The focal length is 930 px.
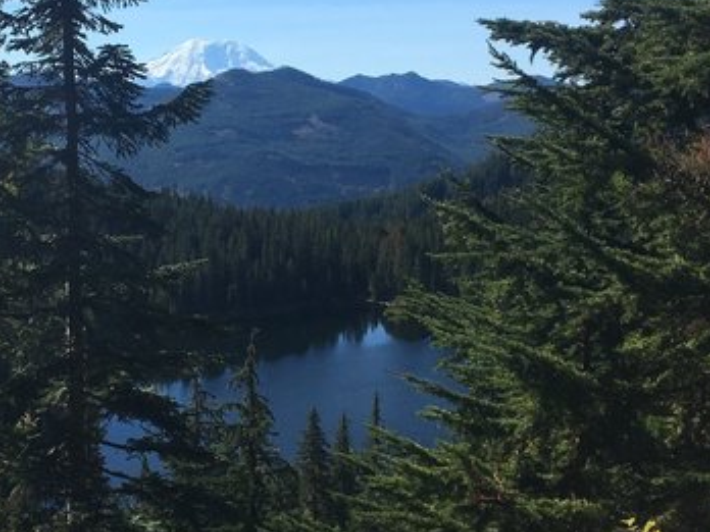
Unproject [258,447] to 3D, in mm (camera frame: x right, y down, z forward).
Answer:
(-2387, 4355, 22316)

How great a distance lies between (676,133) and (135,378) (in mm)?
7951

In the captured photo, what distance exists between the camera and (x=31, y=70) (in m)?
12.9

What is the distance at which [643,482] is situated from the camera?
29.7ft

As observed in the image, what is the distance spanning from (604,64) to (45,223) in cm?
797

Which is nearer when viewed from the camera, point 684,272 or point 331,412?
point 684,272

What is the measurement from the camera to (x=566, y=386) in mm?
8727

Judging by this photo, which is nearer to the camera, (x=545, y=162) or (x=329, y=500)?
(x=545, y=162)

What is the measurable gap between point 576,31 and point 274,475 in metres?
13.7

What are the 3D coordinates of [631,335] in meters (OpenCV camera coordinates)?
(2.59, 0.66, 9.48)

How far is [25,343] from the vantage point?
42.8 ft

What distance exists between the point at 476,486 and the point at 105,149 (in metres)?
8.70

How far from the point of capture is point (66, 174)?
13.1 metres

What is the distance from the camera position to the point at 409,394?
79.1m

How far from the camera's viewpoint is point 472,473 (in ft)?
30.2

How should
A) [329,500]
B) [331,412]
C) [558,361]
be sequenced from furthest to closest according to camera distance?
1. [331,412]
2. [329,500]
3. [558,361]

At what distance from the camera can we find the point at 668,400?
9.67 m

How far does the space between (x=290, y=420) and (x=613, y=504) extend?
63820 millimetres

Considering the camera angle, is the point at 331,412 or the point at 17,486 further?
the point at 331,412

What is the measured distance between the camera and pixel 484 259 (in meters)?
12.6

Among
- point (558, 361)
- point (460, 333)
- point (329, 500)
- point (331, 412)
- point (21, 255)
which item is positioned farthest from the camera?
point (331, 412)

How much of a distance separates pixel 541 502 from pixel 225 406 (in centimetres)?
916

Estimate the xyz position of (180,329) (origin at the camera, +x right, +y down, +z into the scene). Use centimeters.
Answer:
(-268, 96, 1393)
